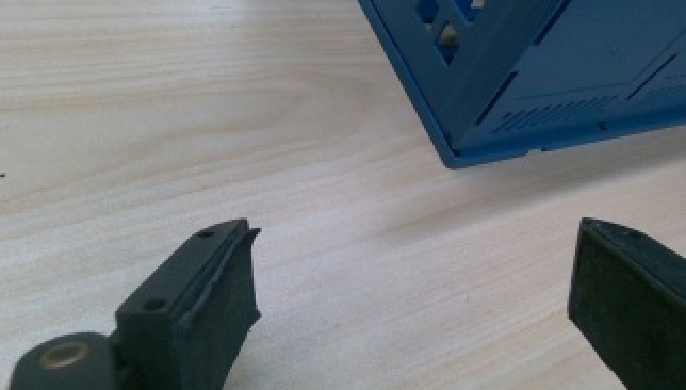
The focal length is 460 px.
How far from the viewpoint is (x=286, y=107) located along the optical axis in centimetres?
17.3

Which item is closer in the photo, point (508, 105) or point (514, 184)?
point (508, 105)

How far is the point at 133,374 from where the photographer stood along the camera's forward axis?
0.06 metres

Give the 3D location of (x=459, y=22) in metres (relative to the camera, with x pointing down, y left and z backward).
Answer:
(-0.058, -0.039, -0.156)

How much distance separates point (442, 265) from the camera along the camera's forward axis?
0.15 m

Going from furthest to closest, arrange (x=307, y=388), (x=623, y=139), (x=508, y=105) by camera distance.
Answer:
(x=623, y=139) → (x=508, y=105) → (x=307, y=388)

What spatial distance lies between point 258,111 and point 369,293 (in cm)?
7.6

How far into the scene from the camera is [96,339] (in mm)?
64

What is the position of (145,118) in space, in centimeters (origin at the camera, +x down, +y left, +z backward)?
(-2.5, 6.4, -15.6)

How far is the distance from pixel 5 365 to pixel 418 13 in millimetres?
168

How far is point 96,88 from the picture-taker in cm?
15.8

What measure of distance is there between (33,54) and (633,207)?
235mm

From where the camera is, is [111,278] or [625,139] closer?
[111,278]

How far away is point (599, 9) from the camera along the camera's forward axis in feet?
0.42

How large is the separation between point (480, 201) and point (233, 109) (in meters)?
0.10

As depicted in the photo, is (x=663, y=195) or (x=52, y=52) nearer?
(x=52, y=52)

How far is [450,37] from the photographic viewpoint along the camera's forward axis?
175 mm

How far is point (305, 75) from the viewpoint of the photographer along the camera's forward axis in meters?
0.18

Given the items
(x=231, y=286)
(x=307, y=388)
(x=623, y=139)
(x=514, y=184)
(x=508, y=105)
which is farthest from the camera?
(x=623, y=139)

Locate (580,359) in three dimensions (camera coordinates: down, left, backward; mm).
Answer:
(55, -80, -148)

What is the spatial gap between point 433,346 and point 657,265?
79mm

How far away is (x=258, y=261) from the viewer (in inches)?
5.51

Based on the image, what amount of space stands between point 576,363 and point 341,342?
80 mm
